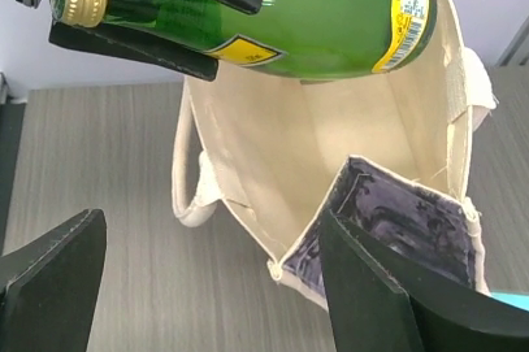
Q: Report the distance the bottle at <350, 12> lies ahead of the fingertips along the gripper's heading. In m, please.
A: approximately 0.116 m
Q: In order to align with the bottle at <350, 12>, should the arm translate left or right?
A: right
